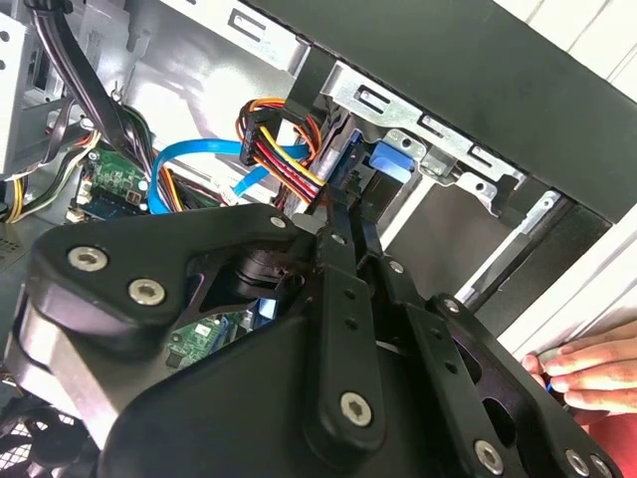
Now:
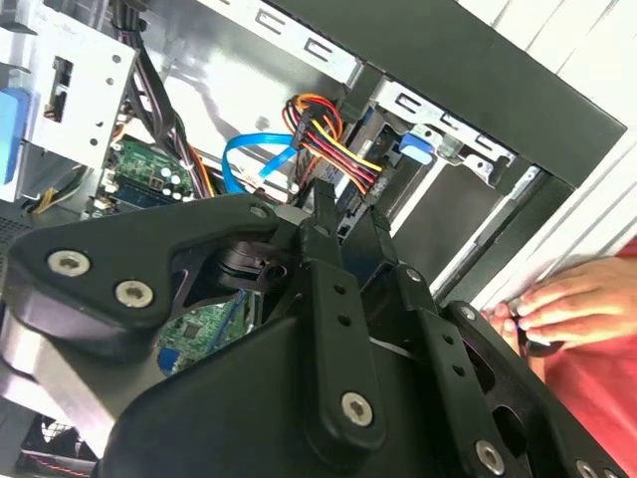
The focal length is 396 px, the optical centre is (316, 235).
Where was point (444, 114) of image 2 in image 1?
[422, 114]
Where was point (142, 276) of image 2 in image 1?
on the gripper
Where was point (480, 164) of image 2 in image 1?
[479, 186]
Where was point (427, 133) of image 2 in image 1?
[405, 142]
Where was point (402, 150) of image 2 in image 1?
[373, 164]
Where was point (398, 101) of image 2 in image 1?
[359, 96]
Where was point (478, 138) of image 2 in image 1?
[472, 150]
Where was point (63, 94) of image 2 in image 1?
out of view
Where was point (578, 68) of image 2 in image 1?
[628, 81]
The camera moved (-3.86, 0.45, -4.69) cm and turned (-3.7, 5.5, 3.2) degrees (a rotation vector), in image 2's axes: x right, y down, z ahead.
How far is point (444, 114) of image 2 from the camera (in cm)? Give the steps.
In image 1: (422, 114)
Lens distortion: small
Corrected for the turn = (422, 114) rotated by (3.7, -5.5, -3.2) degrees = (376, 83)
Disparity in x = 376 - 444 = -68 px
Pixels from centre = 376 - 316 = 60 px
Depth = (focal length * move right - pixels from centre * move ahead) / disparity = (396 * (-3.86) - 60 * (-4.69)) / (-68) = (-1528.56 - (-281.4)) / (-68) = -1247.16 / (-68) = 18.3 cm
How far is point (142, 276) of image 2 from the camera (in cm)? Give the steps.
In image 1: it moves with the camera, so can't triangulate
Depth by eye: about 7.3 cm
